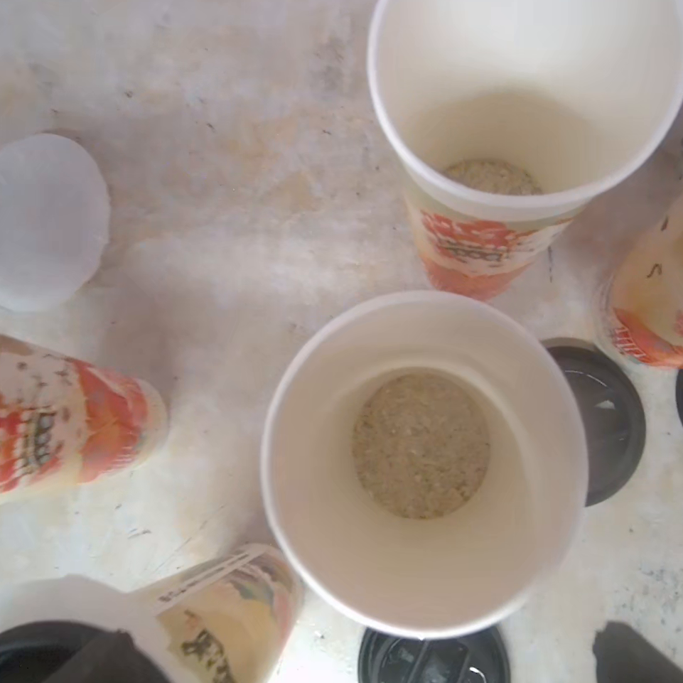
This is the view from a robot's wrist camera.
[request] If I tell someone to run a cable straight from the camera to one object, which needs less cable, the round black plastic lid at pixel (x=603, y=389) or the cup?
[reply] the cup
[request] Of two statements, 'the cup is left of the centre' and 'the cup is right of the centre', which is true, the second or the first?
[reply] the second
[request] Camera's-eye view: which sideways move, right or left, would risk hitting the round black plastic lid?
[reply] right
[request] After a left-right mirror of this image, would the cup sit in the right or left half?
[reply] left
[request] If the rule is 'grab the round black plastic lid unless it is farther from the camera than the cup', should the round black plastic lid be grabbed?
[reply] no
